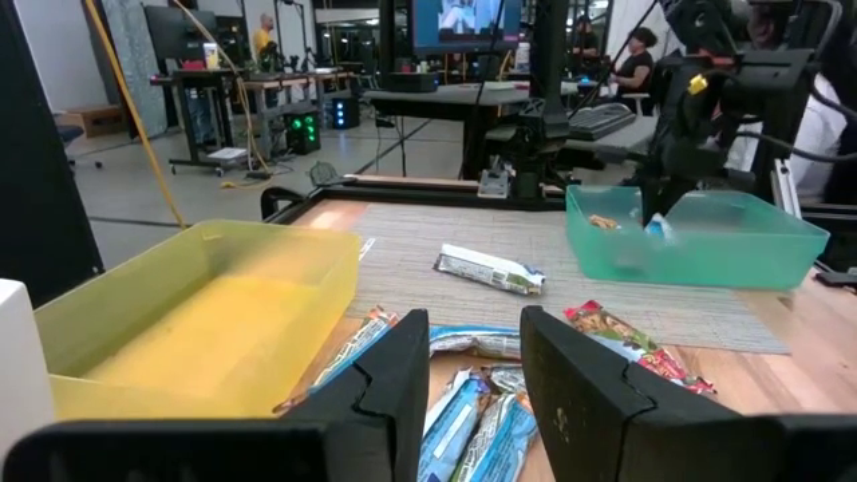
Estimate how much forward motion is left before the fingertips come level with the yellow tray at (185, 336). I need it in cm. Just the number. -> 25
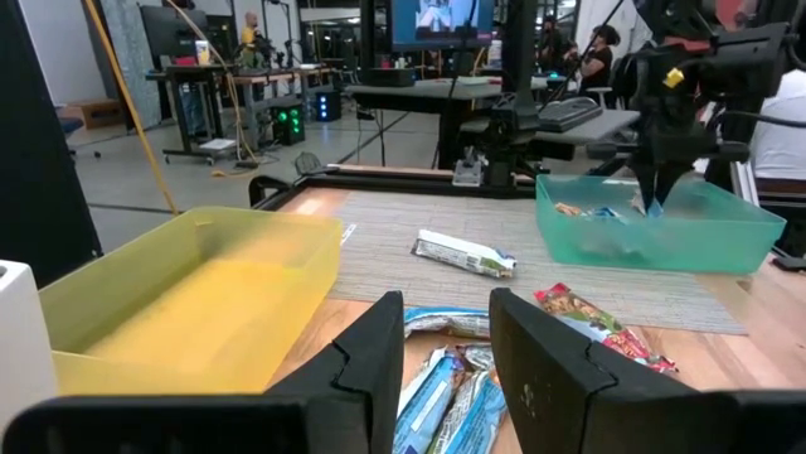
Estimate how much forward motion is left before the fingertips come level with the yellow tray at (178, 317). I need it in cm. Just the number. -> 25
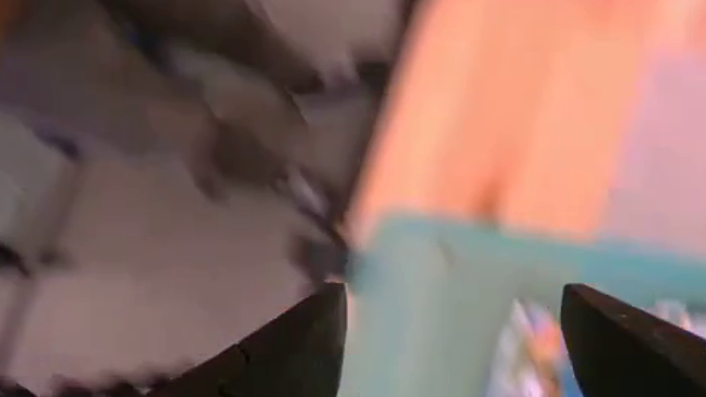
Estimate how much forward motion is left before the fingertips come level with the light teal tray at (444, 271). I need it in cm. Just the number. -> 16
